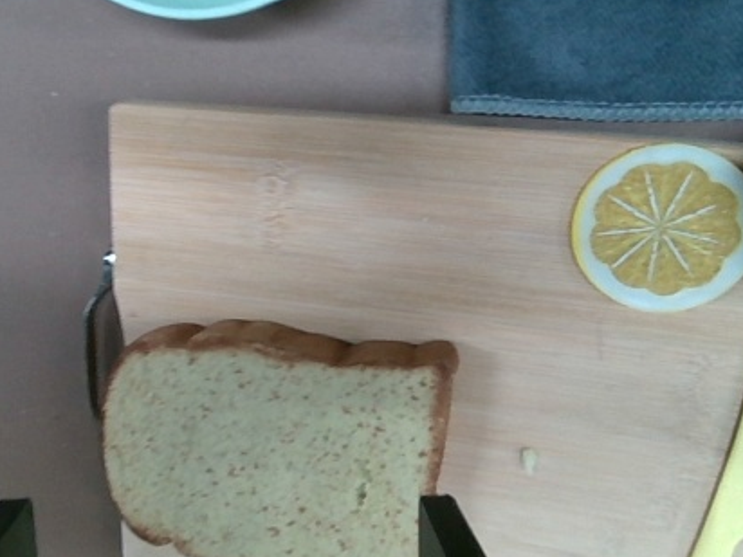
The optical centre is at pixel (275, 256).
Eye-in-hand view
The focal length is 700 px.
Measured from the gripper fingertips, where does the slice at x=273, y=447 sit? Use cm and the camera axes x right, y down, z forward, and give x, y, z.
(1.0, 1.8, 11.9)
